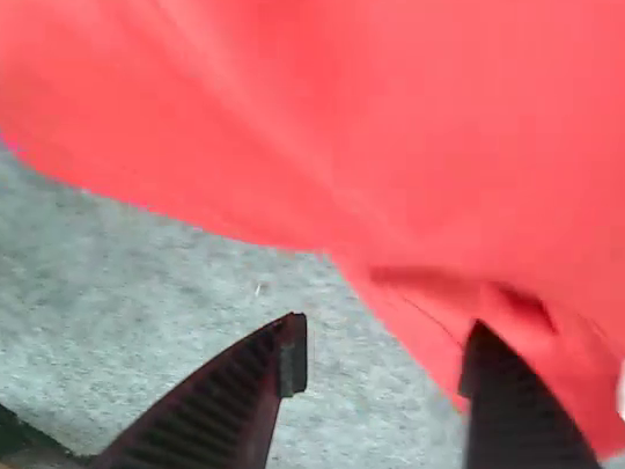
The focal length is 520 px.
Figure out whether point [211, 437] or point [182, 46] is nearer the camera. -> Point [211, 437]
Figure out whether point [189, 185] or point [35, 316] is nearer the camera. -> Point [189, 185]
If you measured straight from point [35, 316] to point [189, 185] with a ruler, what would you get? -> 0.095 m
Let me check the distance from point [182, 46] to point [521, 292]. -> 0.118 m
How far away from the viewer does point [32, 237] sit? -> 0.182 m
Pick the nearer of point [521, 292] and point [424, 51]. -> Point [424, 51]
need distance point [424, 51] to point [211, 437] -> 0.100 m
